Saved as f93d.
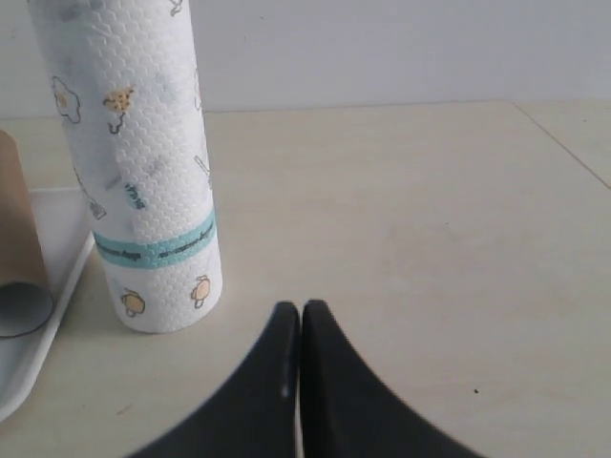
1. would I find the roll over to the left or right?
left
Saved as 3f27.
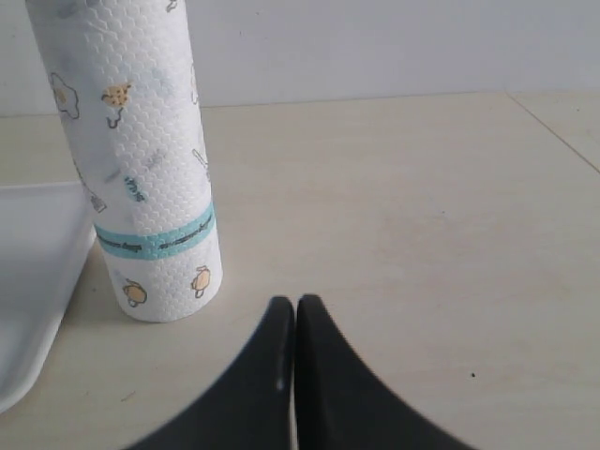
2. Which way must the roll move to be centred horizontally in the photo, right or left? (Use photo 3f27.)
right
